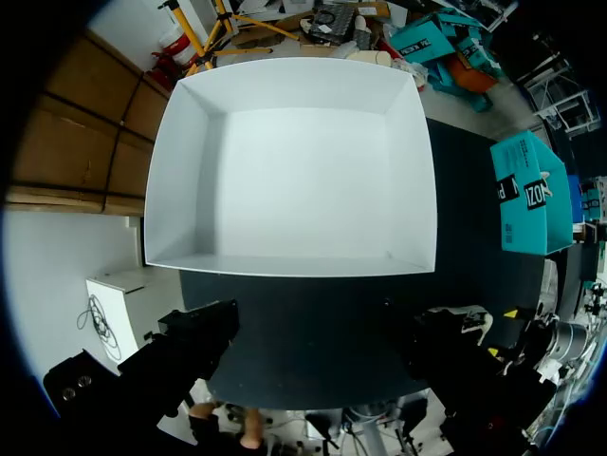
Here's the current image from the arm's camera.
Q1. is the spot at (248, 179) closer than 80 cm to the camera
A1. yes

